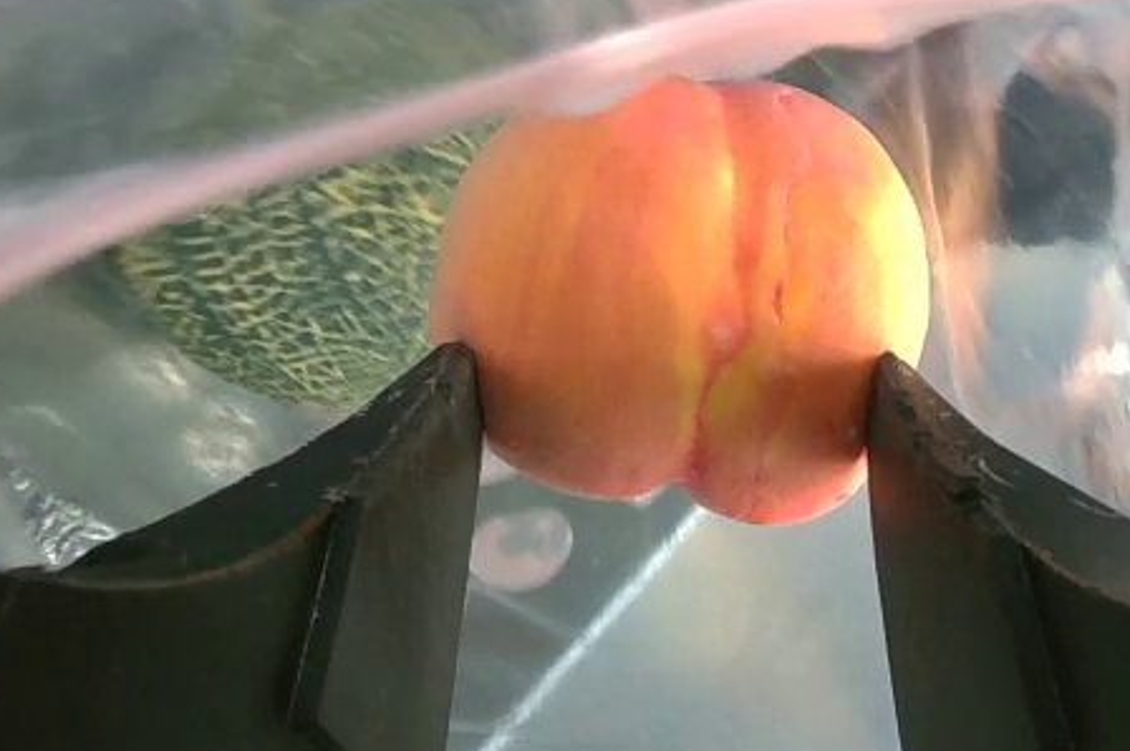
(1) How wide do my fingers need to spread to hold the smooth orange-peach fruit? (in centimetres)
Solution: 7.6 centimetres
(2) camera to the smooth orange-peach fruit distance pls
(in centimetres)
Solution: 13.7 centimetres
